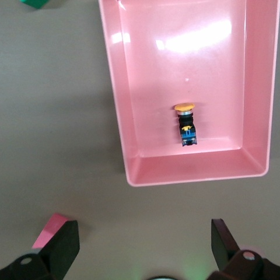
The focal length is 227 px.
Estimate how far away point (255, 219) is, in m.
0.53
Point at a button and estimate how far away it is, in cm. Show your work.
Position in the image: (186, 123)
Edge pixels: (183, 103), (187, 145)
Size in pixels = √((187 - 183)² + (145 - 103)²) = 42 px
Real size ≈ 8.0 cm
Distance = focal length × real size / size in pixels = 227 × 8.0 / 42 = 43.2 cm
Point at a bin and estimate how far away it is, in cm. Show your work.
Position in the image: (118, 105)
Edge pixels: (113, 93), (273, 93)
Size in pixels = 273 - 113 = 160 px
Real size ≈ 24.1 cm
Distance = focal length × real size / size in pixels = 227 × 24.1 / 160 = 34.2 cm
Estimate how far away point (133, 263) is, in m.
0.59
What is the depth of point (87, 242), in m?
0.56
